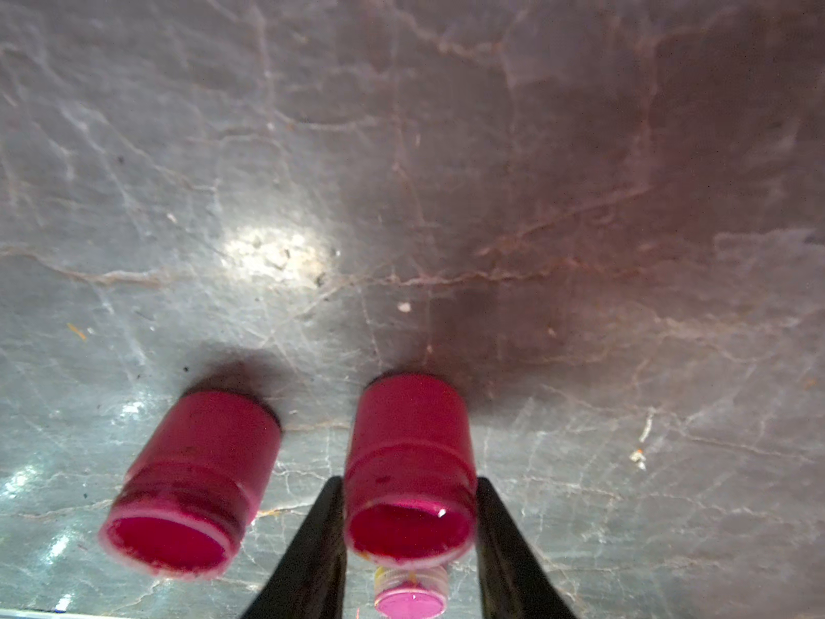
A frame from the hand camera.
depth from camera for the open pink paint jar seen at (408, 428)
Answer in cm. around 8.3 cm
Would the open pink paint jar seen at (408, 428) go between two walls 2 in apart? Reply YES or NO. YES
